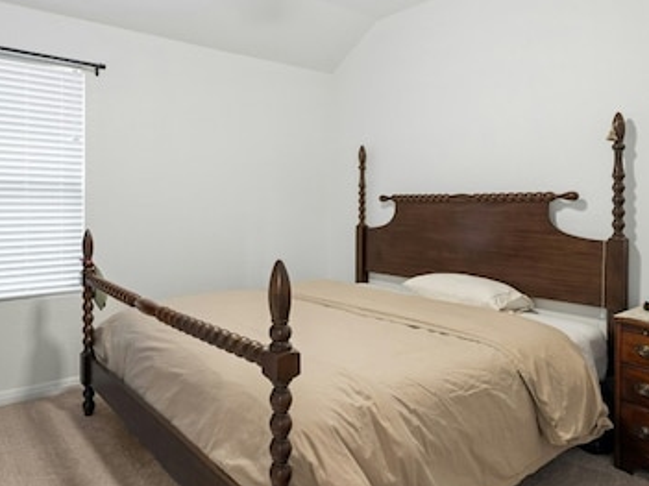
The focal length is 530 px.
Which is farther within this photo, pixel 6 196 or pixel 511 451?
pixel 6 196

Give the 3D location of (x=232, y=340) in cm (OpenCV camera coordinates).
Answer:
(-30, 32, 173)

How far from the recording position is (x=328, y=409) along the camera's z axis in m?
1.68

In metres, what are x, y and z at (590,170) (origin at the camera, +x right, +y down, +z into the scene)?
(1.59, -0.44, 3.17)

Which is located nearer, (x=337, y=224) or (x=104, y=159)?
(x=104, y=159)

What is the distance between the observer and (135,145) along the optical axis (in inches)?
154

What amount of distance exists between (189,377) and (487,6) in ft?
10.3

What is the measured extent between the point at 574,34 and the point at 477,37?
2.25 ft

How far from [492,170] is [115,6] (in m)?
2.86

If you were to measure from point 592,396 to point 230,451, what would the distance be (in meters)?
1.70

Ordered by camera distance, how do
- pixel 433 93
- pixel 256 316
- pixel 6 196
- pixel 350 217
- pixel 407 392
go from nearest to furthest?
pixel 407 392
pixel 256 316
pixel 6 196
pixel 433 93
pixel 350 217

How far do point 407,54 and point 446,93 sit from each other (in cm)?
54

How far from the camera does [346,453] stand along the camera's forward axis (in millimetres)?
1596

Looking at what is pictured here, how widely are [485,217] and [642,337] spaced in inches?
51.3

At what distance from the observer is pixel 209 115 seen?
4.26 m

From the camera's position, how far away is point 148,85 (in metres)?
3.95

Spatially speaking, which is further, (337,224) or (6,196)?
(337,224)

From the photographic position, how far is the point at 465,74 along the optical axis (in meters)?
3.79

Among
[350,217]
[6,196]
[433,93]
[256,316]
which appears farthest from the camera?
[350,217]

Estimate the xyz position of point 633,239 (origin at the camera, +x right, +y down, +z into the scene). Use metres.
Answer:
(1.74, -0.03, 3.01)

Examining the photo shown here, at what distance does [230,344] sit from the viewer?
173 centimetres

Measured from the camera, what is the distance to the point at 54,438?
2.94 metres

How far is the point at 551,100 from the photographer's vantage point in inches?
131
